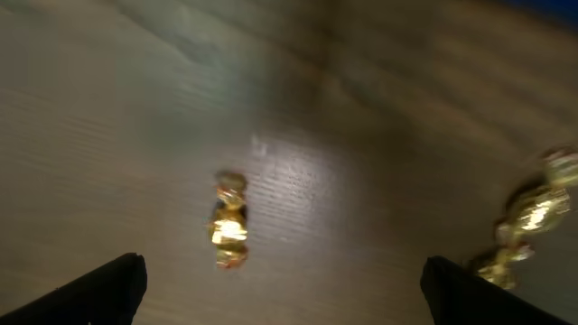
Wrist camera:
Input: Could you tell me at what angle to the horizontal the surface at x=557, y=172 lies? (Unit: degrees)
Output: 10°
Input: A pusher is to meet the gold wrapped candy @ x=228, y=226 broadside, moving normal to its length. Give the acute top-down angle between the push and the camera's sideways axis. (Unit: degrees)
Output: 2°
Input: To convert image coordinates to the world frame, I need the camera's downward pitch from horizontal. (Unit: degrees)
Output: 71°
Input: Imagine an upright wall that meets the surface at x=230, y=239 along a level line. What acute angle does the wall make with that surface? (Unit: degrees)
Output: 75°
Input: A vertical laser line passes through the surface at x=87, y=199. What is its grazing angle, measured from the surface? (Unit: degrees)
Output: 90°
